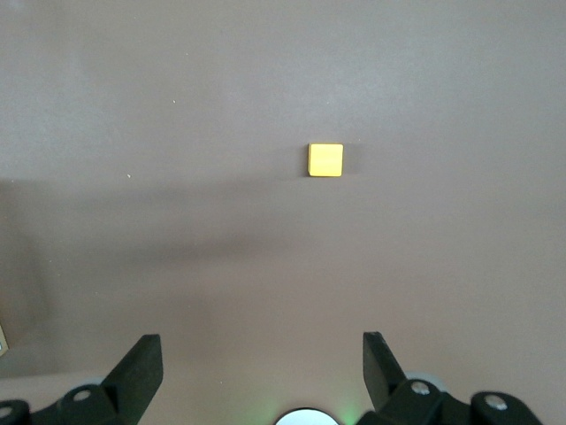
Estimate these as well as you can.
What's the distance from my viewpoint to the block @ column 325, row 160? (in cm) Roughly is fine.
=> 54
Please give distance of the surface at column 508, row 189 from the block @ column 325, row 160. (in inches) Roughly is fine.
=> 13
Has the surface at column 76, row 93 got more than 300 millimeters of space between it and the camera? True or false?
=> True
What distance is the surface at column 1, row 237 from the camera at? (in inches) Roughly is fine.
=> 24
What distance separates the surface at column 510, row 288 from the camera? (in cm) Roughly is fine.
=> 63
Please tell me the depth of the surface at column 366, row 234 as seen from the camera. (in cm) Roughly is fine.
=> 61
